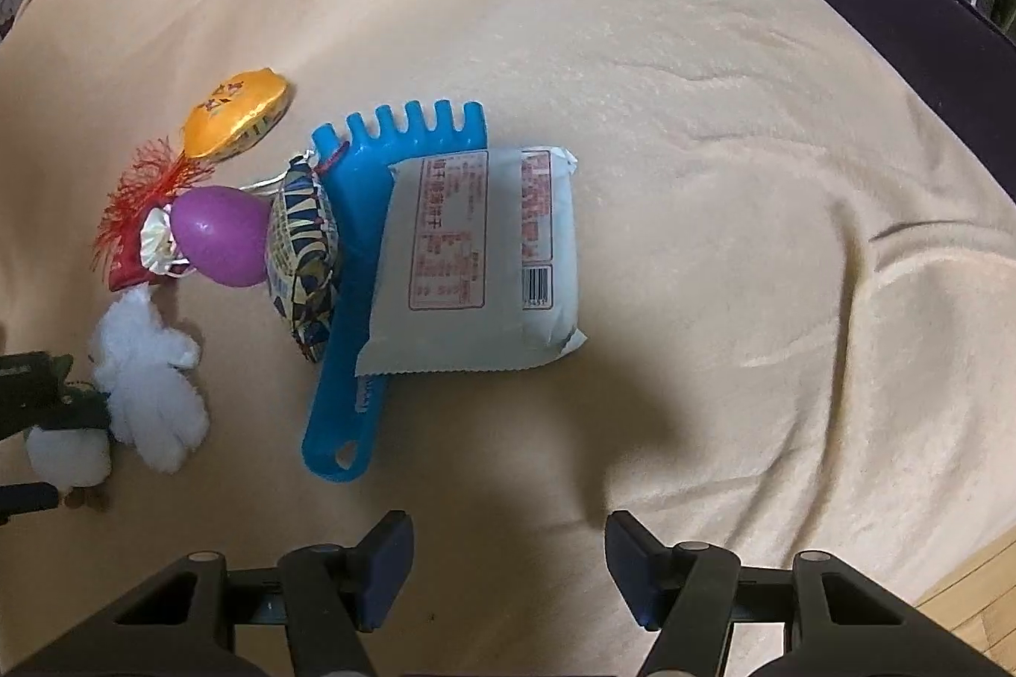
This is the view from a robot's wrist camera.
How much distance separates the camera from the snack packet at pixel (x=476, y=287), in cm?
approx. 20.4 centimeters
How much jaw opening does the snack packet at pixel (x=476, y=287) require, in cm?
approx. 7.7 centimeters
